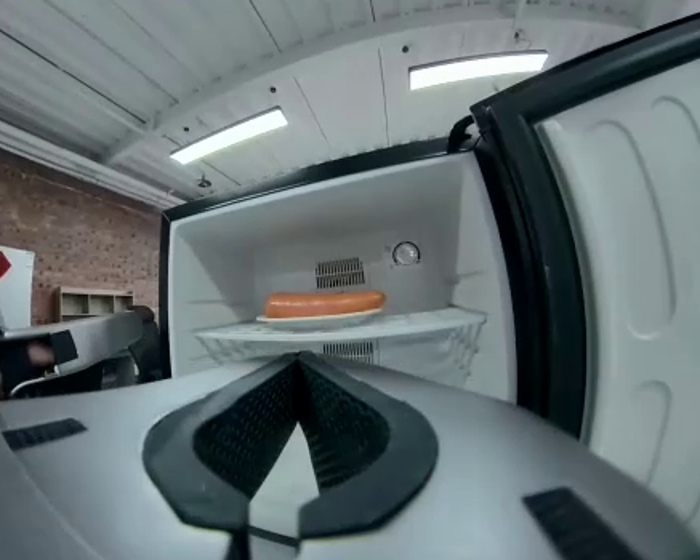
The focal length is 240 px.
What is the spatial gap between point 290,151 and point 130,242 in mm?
2326

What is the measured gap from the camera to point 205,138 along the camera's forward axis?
1.55 metres

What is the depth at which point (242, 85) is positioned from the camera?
127.8 centimetres

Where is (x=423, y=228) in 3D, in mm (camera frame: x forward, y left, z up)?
(402, -125, 84)

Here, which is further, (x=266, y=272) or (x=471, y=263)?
(x=266, y=272)

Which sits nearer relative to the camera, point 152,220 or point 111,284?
point 111,284

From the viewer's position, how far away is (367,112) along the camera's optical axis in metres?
2.12

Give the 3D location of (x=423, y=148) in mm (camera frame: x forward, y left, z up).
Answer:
(213, -76, 124)

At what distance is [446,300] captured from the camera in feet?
1.27

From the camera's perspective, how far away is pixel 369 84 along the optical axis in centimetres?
172.8

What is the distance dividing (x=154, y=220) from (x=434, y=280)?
11.724 feet

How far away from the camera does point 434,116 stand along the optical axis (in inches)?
91.49

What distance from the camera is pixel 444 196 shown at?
270 mm

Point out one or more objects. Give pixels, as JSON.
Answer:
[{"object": "plate", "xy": [327, 319]}, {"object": "shelf", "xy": [423, 330]}]

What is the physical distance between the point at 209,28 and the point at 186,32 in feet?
0.53

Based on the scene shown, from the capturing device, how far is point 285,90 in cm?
160.9

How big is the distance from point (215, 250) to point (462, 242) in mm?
350
